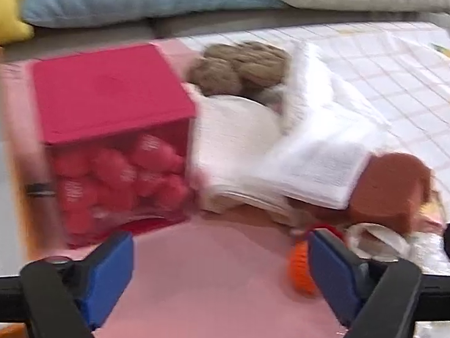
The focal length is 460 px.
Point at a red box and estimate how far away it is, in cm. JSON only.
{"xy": [117, 115], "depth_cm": 31.7}
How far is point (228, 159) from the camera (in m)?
0.428
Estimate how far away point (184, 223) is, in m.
0.393
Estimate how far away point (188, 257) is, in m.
0.366
